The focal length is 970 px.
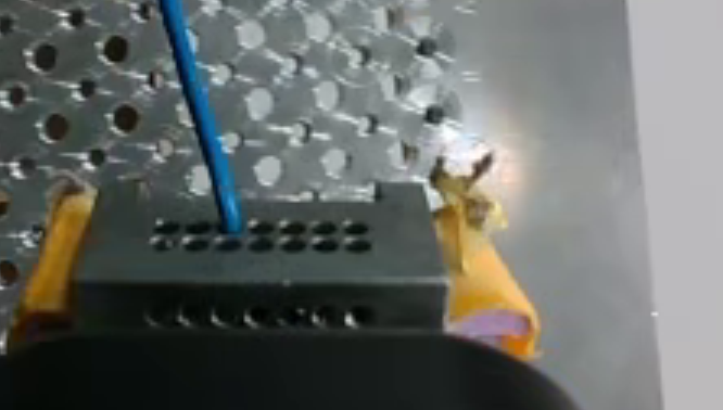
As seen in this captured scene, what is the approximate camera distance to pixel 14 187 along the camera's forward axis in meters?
0.27

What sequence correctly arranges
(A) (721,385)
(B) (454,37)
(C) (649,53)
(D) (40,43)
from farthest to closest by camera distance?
(A) (721,385) → (C) (649,53) → (B) (454,37) → (D) (40,43)

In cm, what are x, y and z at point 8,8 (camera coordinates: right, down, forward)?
(-9.9, -5.5, 26.3)

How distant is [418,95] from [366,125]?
0.058 ft

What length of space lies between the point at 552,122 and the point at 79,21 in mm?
143

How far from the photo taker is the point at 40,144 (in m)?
0.27

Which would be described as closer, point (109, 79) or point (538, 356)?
point (109, 79)

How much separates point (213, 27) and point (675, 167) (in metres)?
0.15

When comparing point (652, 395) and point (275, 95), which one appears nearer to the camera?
point (275, 95)

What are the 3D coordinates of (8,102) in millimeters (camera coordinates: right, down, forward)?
(-100, -29, 267)

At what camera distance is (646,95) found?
318 mm

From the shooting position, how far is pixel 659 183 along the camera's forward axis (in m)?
0.32

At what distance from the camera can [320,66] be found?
284 mm

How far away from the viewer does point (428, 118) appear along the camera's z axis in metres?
0.29

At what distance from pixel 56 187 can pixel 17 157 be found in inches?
0.54

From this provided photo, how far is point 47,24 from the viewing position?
26.6 centimetres

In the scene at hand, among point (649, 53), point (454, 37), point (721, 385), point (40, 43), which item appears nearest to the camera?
point (40, 43)

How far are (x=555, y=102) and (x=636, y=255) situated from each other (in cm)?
5.4

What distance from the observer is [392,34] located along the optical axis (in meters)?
0.29

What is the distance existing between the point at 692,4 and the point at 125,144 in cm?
18.2

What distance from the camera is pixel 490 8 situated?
0.29 m

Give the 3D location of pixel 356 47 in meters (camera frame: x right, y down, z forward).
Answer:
(-0.001, -0.046, 0.286)
